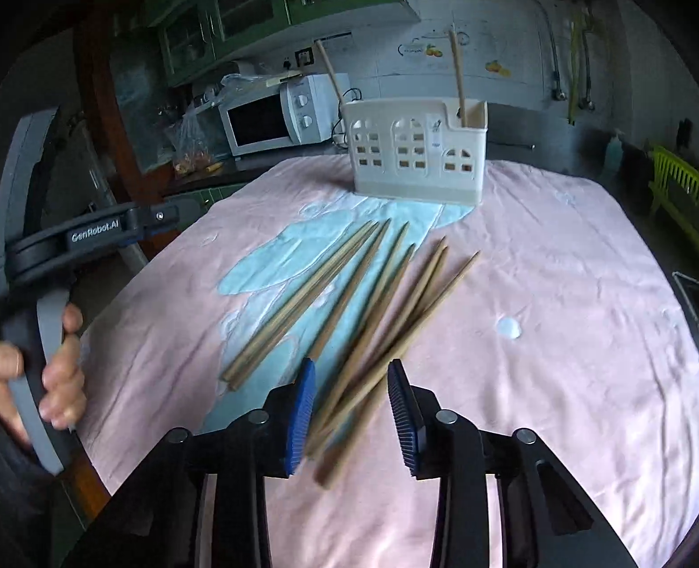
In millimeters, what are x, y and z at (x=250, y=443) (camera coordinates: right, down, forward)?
(-27, 43, 62)

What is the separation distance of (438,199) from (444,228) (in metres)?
0.073

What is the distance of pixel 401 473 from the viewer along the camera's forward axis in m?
0.124

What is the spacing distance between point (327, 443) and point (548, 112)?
1200mm

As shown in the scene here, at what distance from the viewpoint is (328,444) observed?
14.5 cm

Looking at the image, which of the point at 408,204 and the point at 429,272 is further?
the point at 408,204

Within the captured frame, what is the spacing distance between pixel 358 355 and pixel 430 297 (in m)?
0.081

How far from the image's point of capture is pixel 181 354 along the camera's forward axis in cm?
21.4

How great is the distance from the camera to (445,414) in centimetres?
7.5

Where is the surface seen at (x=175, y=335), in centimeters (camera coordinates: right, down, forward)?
(-17.7, 5.0, 23.4)

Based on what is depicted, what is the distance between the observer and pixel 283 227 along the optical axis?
0.356 meters

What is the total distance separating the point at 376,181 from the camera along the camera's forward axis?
0.376m

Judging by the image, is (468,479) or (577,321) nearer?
(468,479)

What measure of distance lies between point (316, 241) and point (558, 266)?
0.274 meters

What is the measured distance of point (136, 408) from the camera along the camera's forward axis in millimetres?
170

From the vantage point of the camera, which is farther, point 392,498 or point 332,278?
point 332,278

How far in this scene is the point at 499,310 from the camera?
0.656 feet

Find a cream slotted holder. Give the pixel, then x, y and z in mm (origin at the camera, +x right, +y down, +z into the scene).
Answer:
[416,151], at (87, -172, 319)
